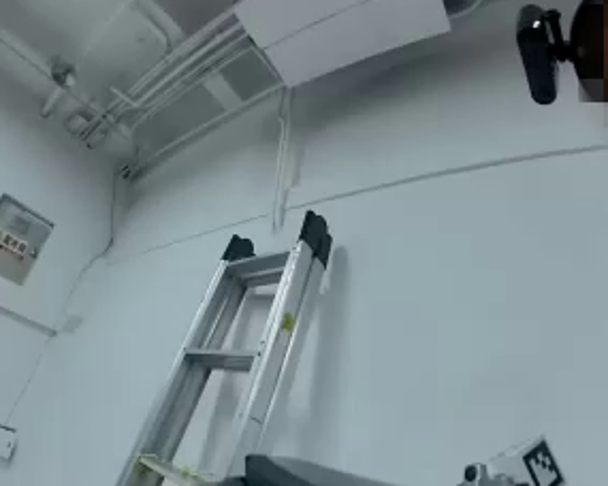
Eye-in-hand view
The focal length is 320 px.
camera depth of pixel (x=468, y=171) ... 116 cm.
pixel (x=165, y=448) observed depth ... 80 cm.
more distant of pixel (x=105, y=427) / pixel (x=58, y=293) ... Pixel (x=58, y=293).
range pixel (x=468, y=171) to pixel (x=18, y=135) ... 292 cm.
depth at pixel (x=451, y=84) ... 150 cm.
